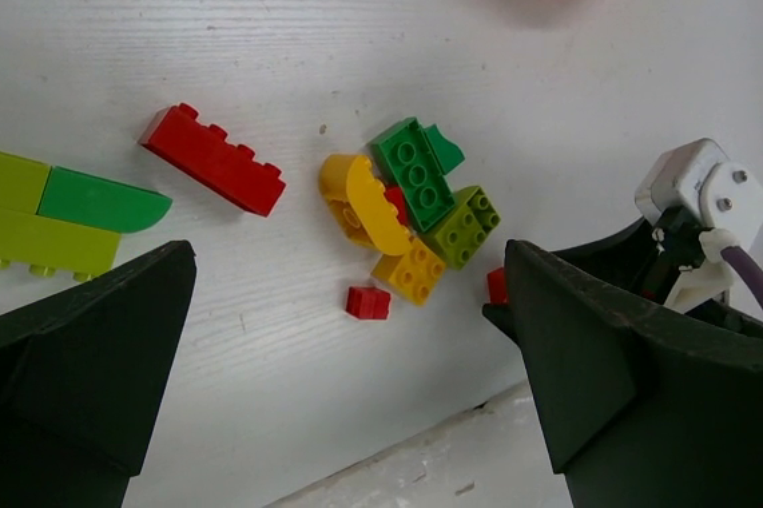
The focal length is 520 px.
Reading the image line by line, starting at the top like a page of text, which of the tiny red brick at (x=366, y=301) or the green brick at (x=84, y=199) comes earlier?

the green brick

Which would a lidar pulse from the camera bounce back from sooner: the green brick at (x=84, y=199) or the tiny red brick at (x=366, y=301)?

the green brick

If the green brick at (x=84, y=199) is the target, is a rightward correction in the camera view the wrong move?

yes

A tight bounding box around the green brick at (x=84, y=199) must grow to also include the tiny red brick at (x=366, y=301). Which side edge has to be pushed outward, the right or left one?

right

